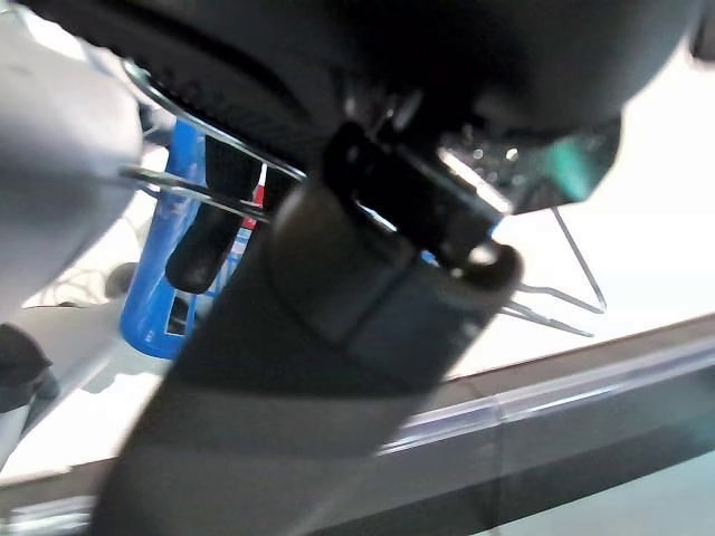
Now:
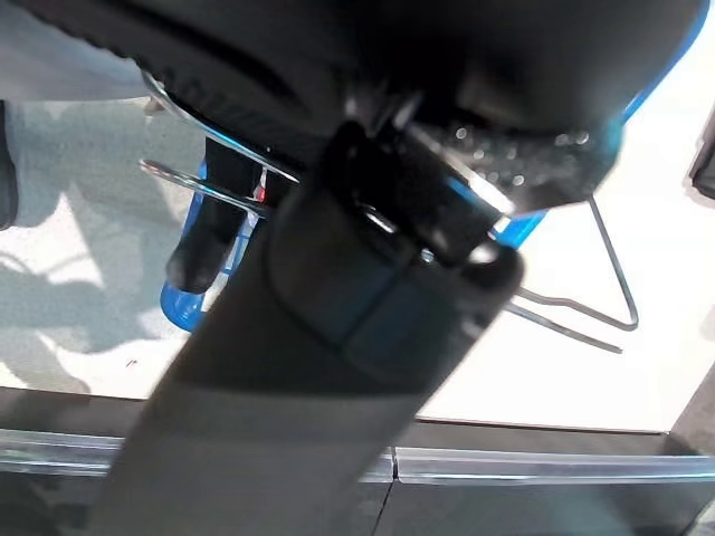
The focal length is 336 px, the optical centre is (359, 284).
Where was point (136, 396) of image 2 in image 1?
hidden
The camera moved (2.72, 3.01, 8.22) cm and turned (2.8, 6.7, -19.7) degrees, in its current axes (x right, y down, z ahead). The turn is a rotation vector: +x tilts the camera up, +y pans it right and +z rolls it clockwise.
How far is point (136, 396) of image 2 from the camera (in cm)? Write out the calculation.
Match in image 1: hidden, so can't triangulate
Depth by eye ≈ 47.1 cm
